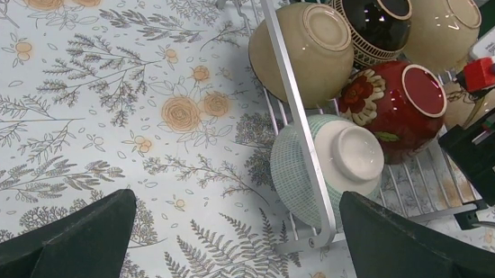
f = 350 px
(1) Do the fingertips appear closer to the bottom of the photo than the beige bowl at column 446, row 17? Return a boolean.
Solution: true
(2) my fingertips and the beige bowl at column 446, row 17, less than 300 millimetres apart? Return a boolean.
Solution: false
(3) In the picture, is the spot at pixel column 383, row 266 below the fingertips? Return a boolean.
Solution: true
